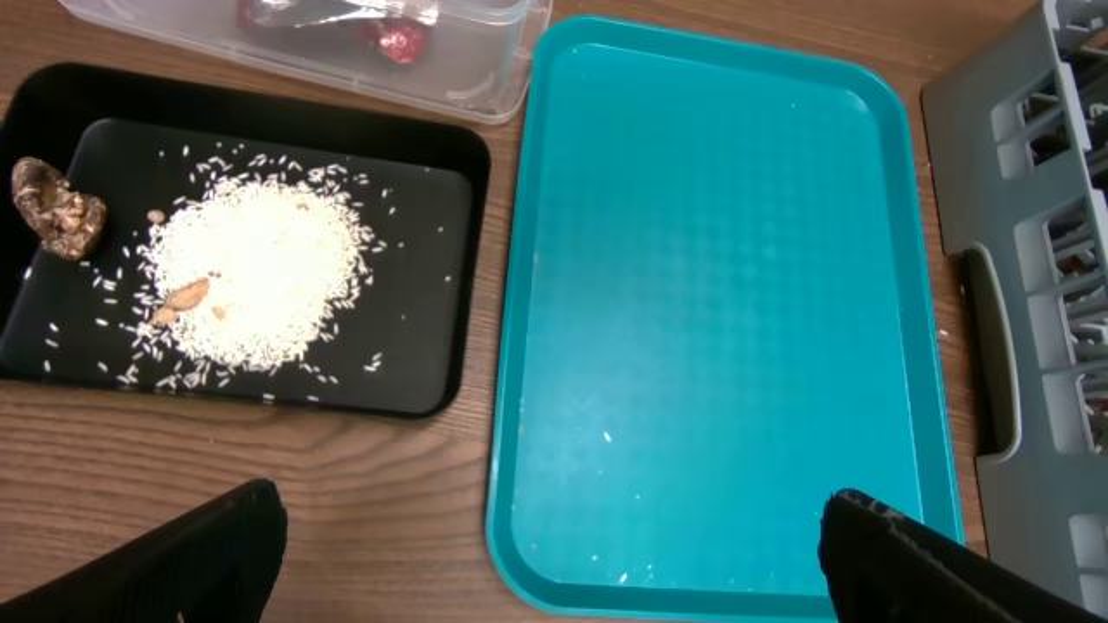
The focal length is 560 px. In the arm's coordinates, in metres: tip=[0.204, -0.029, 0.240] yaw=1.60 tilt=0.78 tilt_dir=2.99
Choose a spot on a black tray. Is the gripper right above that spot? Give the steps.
Black tray: pixel (405, 326)
Going straight down, the gripper lands at: (477, 497)
Error right in the image ≈ -0.048 m
Error up in the image ≈ 0.100 m
Image right, in the arm's axes = (cos(yaw), sin(yaw)) = (cos(1.60), sin(1.60)) = (-0.029, 1.000)
Image up, in the arm's axes = (-sin(yaw), cos(yaw)) = (-1.000, -0.029)
Move = error right × image right + error up × image up = -0.048 × (-0.029, 1.000) + 0.100 × (-1.000, -0.029) = (-0.099, -0.051) m
Target = tip + move = (0.204, -0.029) + (-0.099, -0.051) = (0.105, -0.080) m
Length of the move = √((-0.099)² + (-0.051)²) = 0.111 m
Lined up (within 0.02 m)? 0.111 ≥ 0.02, so no
